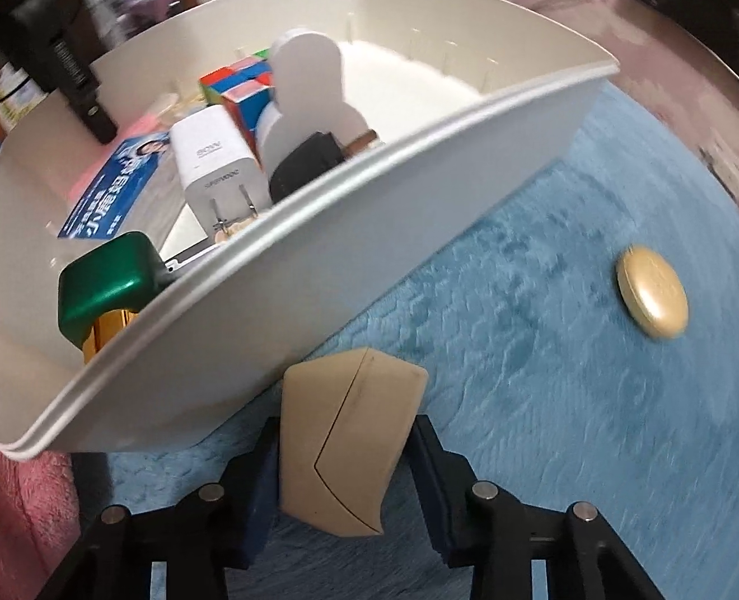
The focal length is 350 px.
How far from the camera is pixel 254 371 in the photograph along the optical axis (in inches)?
4.14

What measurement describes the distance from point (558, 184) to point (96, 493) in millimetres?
310

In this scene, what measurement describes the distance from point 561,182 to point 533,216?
0.05 meters

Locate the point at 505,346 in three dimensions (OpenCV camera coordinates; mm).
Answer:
(60, 19, 142)

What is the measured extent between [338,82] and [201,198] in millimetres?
75

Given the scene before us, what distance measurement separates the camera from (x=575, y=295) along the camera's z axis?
155 millimetres

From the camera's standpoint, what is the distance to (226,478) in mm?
76

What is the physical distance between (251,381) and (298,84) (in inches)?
4.73

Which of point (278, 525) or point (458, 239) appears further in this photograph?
point (458, 239)

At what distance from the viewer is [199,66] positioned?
201 mm

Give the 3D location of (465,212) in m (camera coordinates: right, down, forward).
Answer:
(0.040, -0.037, 0.139)

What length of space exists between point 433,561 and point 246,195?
0.531 feet

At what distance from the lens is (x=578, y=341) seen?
5.68 inches

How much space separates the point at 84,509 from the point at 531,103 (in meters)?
0.25

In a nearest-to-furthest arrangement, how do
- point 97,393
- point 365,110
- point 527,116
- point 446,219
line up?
point 97,393, point 527,116, point 446,219, point 365,110

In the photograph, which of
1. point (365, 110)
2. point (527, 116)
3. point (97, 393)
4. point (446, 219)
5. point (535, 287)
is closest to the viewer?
point (97, 393)

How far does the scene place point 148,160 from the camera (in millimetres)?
150

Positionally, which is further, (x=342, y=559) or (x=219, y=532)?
(x=342, y=559)

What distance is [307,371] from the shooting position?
0.10 metres

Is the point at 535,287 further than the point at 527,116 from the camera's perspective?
Yes

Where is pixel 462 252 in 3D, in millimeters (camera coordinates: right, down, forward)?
(45, -24, 164)

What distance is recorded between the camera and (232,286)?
6.2 cm

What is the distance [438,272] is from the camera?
0.16 metres
